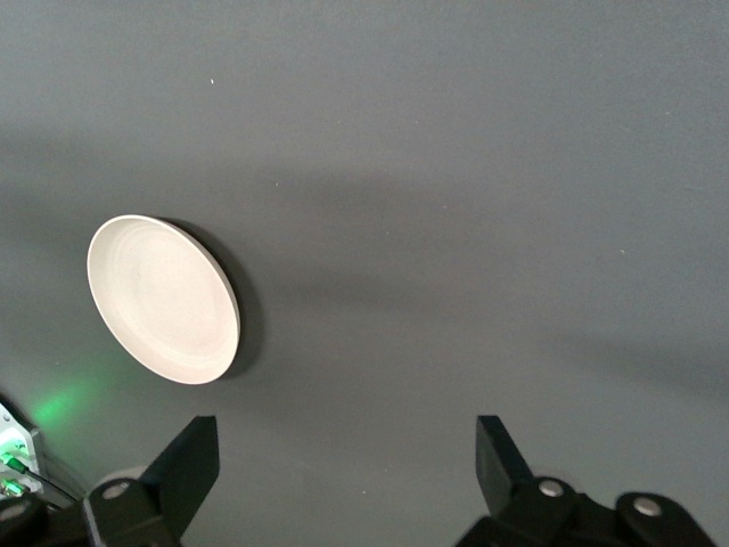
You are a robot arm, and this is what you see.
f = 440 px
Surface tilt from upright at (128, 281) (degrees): 81
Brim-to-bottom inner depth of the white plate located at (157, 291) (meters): 0.018
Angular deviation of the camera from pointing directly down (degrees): 31
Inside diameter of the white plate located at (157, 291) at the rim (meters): 0.184
